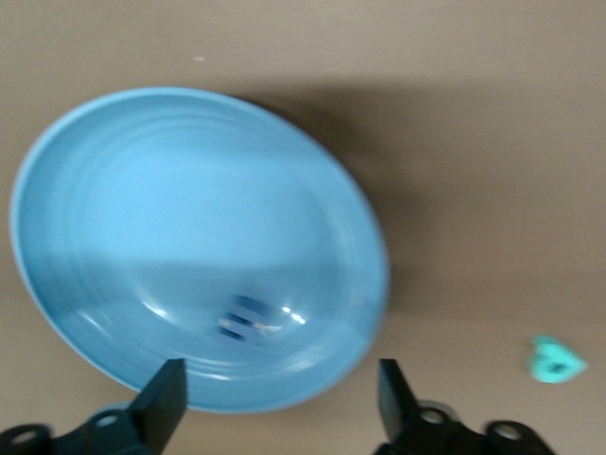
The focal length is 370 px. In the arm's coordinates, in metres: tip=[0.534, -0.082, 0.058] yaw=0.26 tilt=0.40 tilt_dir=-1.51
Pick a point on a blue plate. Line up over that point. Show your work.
Blue plate: pixel (186, 227)
Spot straight below the gripper: (295, 293)
Offset right in the image ≈ -0.061 m
Offset up in the image ≈ 0.040 m
Image right, in the arm's axes = (cos(yaw), sin(yaw)) = (cos(0.26), sin(0.26)) = (0.966, 0.257)
Image up, in the arm's axes = (-sin(yaw), cos(yaw)) = (-0.257, 0.966)
Move = offset right × image right + offset up × image up = -0.061 × (0.966, 0.257) + 0.040 × (-0.257, 0.966) = (-0.069, 0.023) m
Target = tip + move = (0.534, -0.082) + (-0.069, 0.023) = (0.465, -0.059) m
Length of the move = √((-0.069)² + 0.023²) = 0.073 m
Lined up to begin with (within 0.02 m)? 0.073 ≥ 0.02, so no
